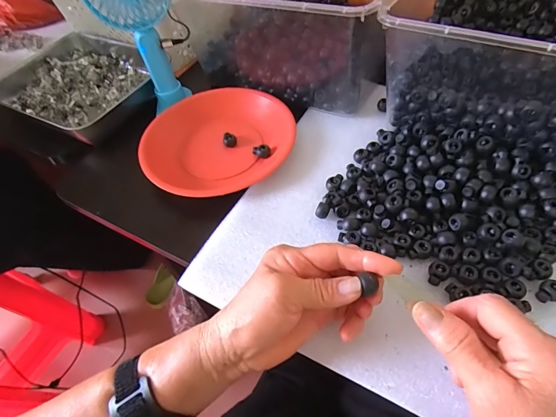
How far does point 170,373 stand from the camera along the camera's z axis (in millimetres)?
267

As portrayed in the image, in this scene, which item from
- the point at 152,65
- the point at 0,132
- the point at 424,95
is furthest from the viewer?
the point at 0,132

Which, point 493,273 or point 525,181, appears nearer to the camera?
point 493,273

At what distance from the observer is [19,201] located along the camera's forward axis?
0.69m

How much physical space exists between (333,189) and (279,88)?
182 mm

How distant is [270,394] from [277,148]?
0.40 m

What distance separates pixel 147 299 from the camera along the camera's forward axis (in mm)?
1139

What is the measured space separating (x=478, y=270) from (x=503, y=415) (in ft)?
0.48

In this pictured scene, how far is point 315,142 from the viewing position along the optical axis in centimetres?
44.9

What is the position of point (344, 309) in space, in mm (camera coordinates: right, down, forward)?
(55, 84, 292)

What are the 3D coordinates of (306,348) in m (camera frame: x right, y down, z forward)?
(0.023, 0.114, 0.287)

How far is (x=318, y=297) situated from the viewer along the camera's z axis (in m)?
0.26

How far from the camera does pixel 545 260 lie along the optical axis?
1.013ft

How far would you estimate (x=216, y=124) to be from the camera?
0.48 metres

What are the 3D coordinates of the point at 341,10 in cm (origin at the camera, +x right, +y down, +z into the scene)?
(6.2, -19.2, 34.2)

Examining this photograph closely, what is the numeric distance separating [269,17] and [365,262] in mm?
418

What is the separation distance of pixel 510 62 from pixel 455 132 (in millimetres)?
140

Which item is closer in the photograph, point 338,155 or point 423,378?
point 423,378

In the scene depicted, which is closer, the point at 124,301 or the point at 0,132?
the point at 0,132

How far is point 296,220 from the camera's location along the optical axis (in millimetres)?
374

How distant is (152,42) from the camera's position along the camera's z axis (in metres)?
0.45

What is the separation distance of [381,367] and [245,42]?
46.1 centimetres

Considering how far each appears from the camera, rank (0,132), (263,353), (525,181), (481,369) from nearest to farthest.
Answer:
(481,369)
(263,353)
(525,181)
(0,132)
